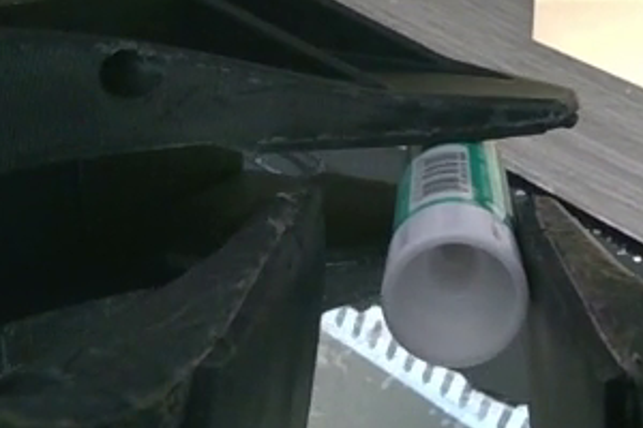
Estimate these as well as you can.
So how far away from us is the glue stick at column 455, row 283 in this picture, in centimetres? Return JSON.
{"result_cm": 12.3}
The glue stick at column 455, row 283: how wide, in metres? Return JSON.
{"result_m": 0.017}
